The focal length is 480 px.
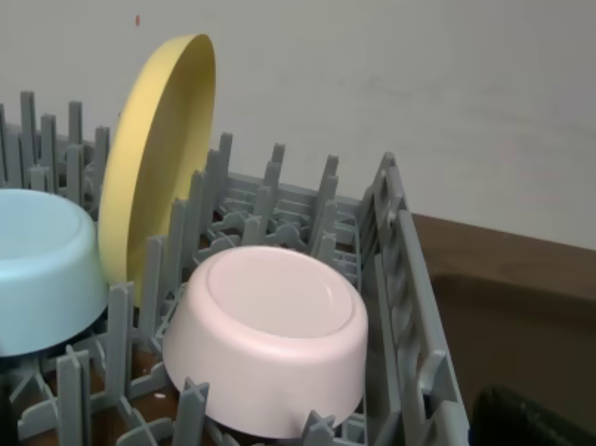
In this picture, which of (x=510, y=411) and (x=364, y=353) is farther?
(x=364, y=353)

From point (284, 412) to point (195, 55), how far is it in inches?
8.88

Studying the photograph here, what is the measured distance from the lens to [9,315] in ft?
0.745

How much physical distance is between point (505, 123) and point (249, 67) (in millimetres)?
302

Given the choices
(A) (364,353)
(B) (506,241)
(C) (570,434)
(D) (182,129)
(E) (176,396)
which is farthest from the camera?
(B) (506,241)

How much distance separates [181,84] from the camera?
0.311m

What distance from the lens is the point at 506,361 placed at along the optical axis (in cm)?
39.6

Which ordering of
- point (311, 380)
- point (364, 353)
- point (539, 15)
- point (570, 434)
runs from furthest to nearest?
point (539, 15)
point (364, 353)
point (311, 380)
point (570, 434)

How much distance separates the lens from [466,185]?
2.044 feet

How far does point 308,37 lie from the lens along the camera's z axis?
1.800 feet

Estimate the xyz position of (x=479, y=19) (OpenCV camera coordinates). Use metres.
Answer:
(0.189, -0.214, 0.542)

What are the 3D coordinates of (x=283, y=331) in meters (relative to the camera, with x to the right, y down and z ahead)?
(-0.008, 0.053, 0.231)

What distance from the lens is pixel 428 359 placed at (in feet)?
0.779

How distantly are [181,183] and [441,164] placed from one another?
0.356 meters

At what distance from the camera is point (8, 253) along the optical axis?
9.21 inches

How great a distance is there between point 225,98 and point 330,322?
1.321ft

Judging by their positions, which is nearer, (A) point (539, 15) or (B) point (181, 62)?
(B) point (181, 62)

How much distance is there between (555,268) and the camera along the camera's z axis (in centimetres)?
56.5

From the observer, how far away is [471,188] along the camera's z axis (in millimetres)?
625

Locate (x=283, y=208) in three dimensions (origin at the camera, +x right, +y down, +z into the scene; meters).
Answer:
(-0.019, -0.015, 0.545)

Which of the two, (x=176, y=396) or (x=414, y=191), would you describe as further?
(x=414, y=191)

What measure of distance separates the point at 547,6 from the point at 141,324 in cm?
51.4

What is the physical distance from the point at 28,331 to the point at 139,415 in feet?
0.249
